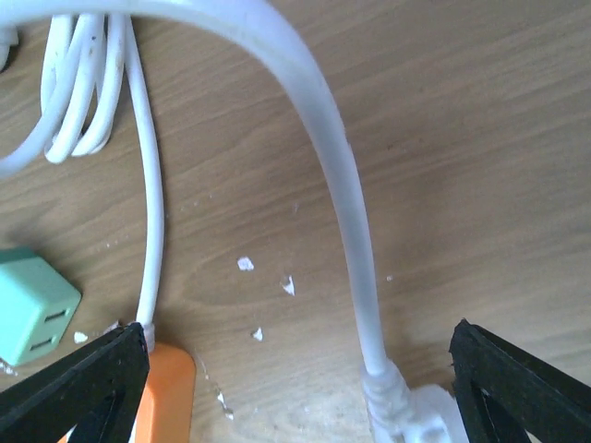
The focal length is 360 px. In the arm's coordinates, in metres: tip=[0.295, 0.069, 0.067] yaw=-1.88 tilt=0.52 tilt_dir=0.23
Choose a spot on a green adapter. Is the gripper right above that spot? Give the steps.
Green adapter: pixel (40, 302)
Spot straight below the gripper: (338, 299)
Gap right in the image ~ -0.135 m
Gap up in the image ~ -0.004 m
Image right, in the arm's axes = (cos(yaw), sin(yaw)) = (cos(-1.88), sin(-1.88)) = (-0.304, -0.953)
Image up, in the arm's axes = (-sin(yaw), cos(yaw)) = (0.953, -0.304)
Move = gap right * image right + gap up * image up = -0.135 * (-0.304, -0.953) + (-0.004) * (0.953, -0.304) = (0.037, 0.130) m
New position = tip + move = (0.295, 0.069) + (0.037, 0.130) = (0.332, 0.199) m
Distance to move = sqrt(0.037**2 + 0.130**2) = 0.135 m
Lined up (within 0.02 m)? 0.135 >= 0.02, so no
